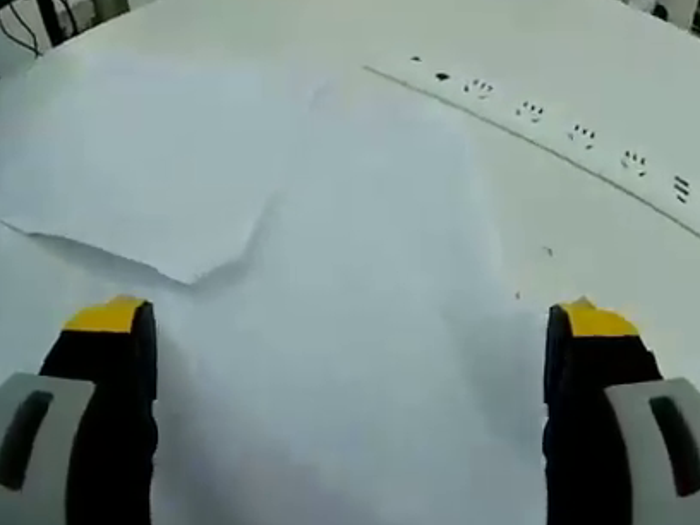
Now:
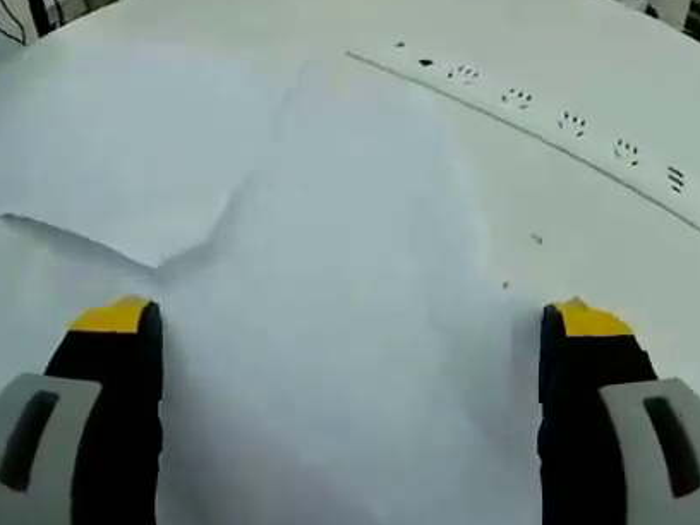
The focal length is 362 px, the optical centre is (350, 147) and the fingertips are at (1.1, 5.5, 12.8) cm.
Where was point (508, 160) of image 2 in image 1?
[521, 174]
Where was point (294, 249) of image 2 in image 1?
[318, 264]
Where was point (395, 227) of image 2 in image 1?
[413, 242]
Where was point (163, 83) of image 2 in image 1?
[184, 99]
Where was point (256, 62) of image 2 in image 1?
[274, 78]
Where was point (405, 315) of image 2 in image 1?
[423, 325]
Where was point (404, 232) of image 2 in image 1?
[422, 247]
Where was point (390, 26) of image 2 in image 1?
[403, 36]
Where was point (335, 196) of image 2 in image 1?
[356, 212]
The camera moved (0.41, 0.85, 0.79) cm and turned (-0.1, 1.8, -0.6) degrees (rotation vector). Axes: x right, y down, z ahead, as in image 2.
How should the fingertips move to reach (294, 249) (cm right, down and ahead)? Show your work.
In image 1: (318, 264)
Lens distortion: too large to triangulate
Depth ≈ 13.7 cm
Right of the camera ≈ -2.2 cm
Down from the camera ≈ 4.0 cm
From the fingertips = (right, down, depth) − fingertips = (-2.2, 4.0, 13.7) − (1.1, 5.5, 12.8) = (-3.3, -1.5, 0.9) cm
Is that point where the fingertips would close? maybe
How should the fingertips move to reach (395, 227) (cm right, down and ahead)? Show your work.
In image 1: (413, 242)
Lens distortion: too large to triangulate
Depth ≈ 14.5 cm
Right of the camera = (x − centre x) × depth ÷ focal length = (395 − 350) × 14.5 ÷ 362 = 1.8 cm
Down from the camera = (y − centre y) × depth ÷ focal length = (227 − 147) × 14.5 ÷ 362 = 3.2 cm
From the fingertips = (right, down, depth) − fingertips = (1.8, 3.2, 14.5) − (1.1, 5.5, 12.8) = (0.7, -2.3, 1.7) cm
Is that point where the fingertips would close? no
